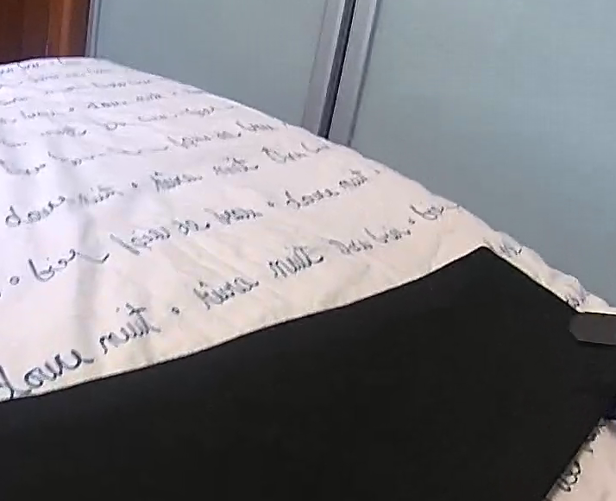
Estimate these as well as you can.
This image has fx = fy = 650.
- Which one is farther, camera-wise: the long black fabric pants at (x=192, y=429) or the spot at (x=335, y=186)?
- Looks like the spot at (x=335, y=186).
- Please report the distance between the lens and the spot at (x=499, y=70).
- That's 875 mm.
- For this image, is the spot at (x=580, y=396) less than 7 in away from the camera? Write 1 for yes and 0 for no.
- 0
